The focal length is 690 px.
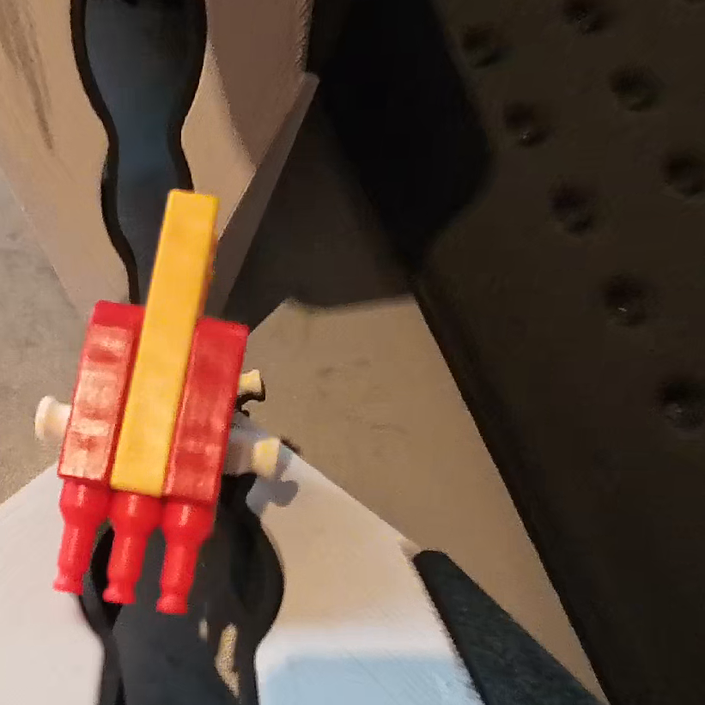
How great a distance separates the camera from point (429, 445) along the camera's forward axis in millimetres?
157

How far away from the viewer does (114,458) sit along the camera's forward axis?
7.5 centimetres

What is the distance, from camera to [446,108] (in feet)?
0.552

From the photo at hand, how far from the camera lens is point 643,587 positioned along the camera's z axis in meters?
0.132

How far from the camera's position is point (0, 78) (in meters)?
0.118

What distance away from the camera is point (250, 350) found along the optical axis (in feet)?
0.531

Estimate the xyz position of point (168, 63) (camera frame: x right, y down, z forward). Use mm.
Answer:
(-51, -73, 193)

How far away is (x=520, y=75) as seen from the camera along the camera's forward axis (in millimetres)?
173

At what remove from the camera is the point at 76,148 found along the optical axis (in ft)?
0.409

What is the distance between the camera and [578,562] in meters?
0.139
